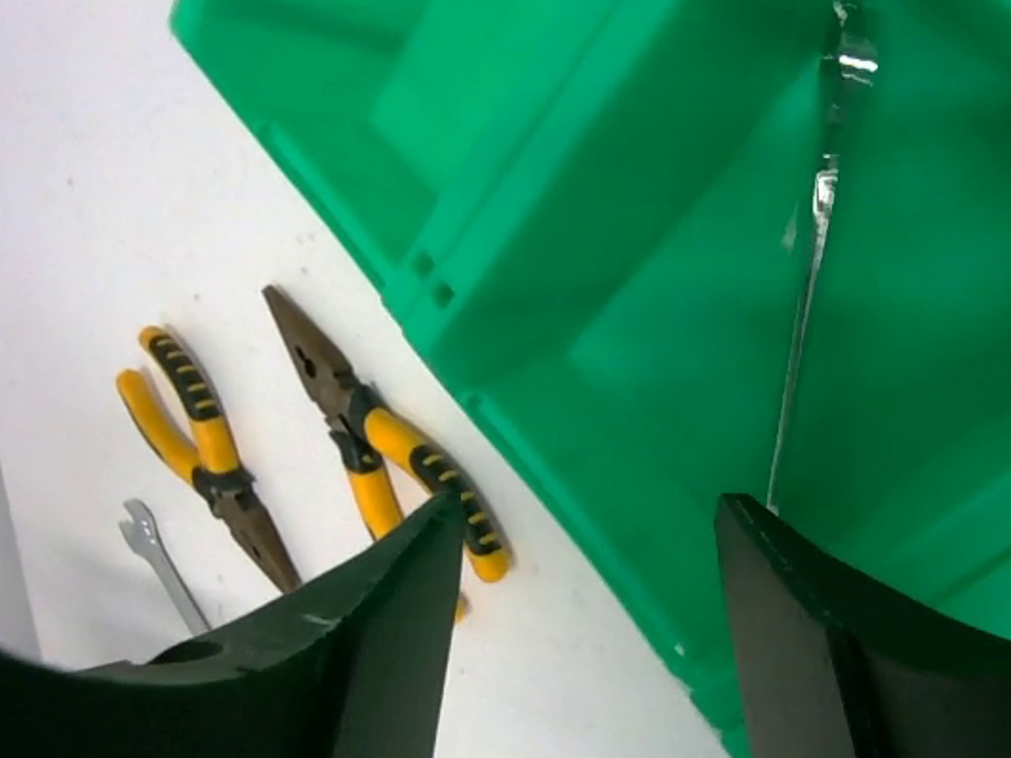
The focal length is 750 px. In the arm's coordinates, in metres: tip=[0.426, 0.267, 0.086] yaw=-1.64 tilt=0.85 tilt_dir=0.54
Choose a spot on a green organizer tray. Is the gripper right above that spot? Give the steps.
Green organizer tray: at (547, 130)
Spot straight below the gripper: (753, 424)
Offset right in the image: about -0.018 m
Offset up in the image: about 0.075 m
Image right, in the arm's axes = (cos(yaw), sin(yaw)) = (cos(-1.64), sin(-1.64)) = (-0.069, -0.998)
Image up, in the arm's axes = (-sin(yaw), cos(yaw)) = (0.998, -0.069)
Move = offset right * image right + offset up * image up = -0.018 * (-0.069, -0.998) + 0.075 * (0.998, -0.069) = (0.076, 0.013) m
Goal = tip + move = (0.426, 0.267) + (0.076, 0.013) = (0.502, 0.280) m
Length of the move = sqrt(0.076^2 + 0.013^2) = 0.077 m
Lined up (within 0.02 m)? 0.077 >= 0.02, so no
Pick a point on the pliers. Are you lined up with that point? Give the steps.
Pliers: at (204, 463)
Spot straight below the gripper: (753, 424)
Offset right in the image: about -0.275 m
Offset up in the image: about -0.049 m
Image right, in the arm's axes = (cos(yaw), sin(yaw)) = (cos(-1.64), sin(-1.64)) = (-0.069, -0.998)
Image up, in the arm's axes = (-sin(yaw), cos(yaw)) = (0.998, -0.069)
Move = offset right * image right + offset up * image up = -0.275 * (-0.069, -0.998) + (-0.049) * (0.998, -0.069) = (-0.030, 0.278) m
Goal = tip + move = (0.426, 0.267) + (-0.030, 0.278) = (0.396, 0.545) m
Length of the move = sqrt((-0.030)^2 + 0.278^2) = 0.280 m
Lined up (within 0.02 m)? 0.280 >= 0.02, so no
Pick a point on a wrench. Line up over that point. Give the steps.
Wrench: at (141, 534)
Spot straight below the gripper: (753, 424)
Offset right in the image: about -0.371 m
Offset up in the image: about -0.109 m
Image right, in the arm's axes = (cos(yaw), sin(yaw)) = (cos(-1.64), sin(-1.64)) = (-0.069, -0.998)
Image up, in the arm's axes = (-sin(yaw), cos(yaw)) = (0.998, -0.069)
Move = offset right * image right + offset up * image up = -0.371 * (-0.069, -0.998) + (-0.109) * (0.998, -0.069) = (-0.083, 0.378) m
Goal = tip + move = (0.426, 0.267) + (-0.083, 0.378) = (0.343, 0.645) m
Length of the move = sqrt((-0.083)^2 + 0.378^2) = 0.387 m
Lined up before moving (within 0.02 m)? 0.387 >= 0.02, so no
